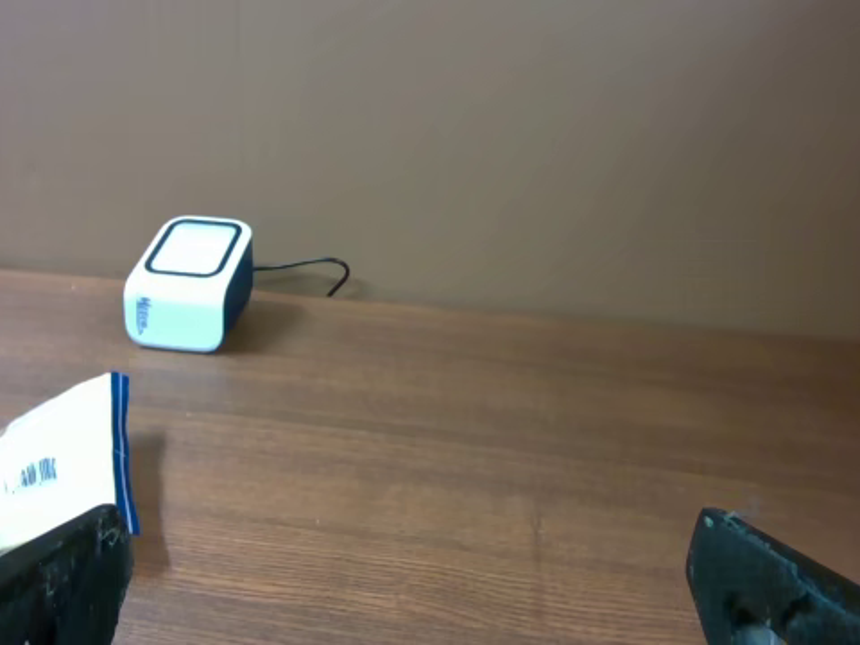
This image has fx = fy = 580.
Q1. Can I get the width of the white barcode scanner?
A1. About 106 mm.

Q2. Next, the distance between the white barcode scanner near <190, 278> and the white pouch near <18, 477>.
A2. About 235 mm.

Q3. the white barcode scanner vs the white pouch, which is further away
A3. The white barcode scanner.

